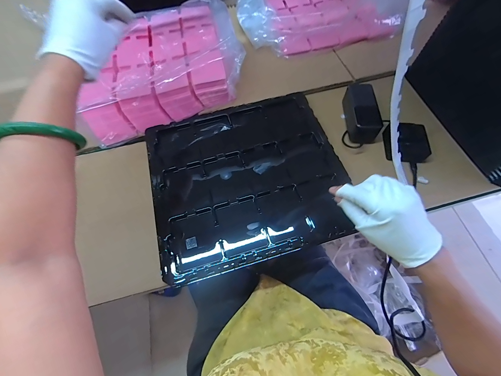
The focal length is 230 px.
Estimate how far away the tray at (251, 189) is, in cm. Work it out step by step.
Opposite edges: (155, 223), (347, 173)
Actual span ≈ 41.2 cm
Span in pixels = √((347 - 155)² + (223 - 173)²) = 198 px
Depth = focal length · actual span / span in pixels = 230 · 41.2 / 198 = 47.9 cm
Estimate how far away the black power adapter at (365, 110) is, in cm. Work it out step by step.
Opposite edges: (355, 83), (368, 144)
Actual span ≈ 13.9 cm
Span in pixels = √((368 - 355)² + (144 - 83)²) = 62 px
Depth = focal length · actual span / span in pixels = 230 · 13.9 / 62 = 51.6 cm
